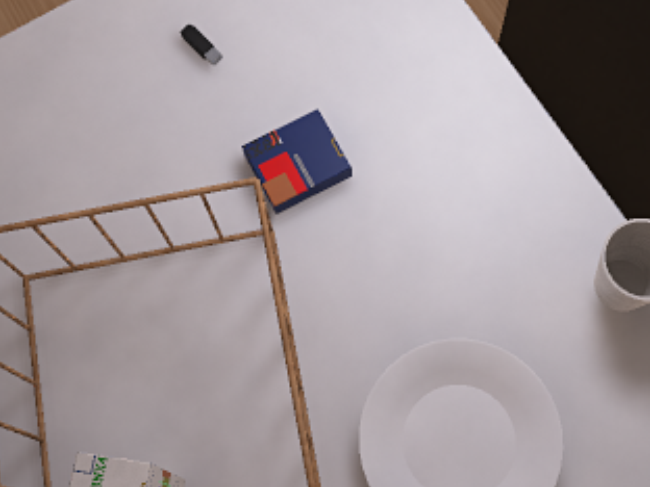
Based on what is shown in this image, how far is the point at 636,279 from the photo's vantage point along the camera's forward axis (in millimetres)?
1039

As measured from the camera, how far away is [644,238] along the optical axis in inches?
39.06

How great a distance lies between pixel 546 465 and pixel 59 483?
1.421 ft

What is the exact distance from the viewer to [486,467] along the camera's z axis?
0.998m

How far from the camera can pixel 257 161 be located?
1061 mm

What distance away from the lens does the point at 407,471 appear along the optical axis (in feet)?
3.275

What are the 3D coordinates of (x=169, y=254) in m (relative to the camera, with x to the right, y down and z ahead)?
(-0.148, 0.011, 1.067)

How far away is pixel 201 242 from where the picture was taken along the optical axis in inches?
41.82

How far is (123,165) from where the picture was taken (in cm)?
109.4

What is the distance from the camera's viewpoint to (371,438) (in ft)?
3.262

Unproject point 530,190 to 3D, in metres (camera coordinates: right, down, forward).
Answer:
(0.199, -0.052, 1.071)

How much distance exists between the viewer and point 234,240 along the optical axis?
106.4cm

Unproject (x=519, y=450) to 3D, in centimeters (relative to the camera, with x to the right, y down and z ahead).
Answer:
(17.4, 18.5, 99.9)
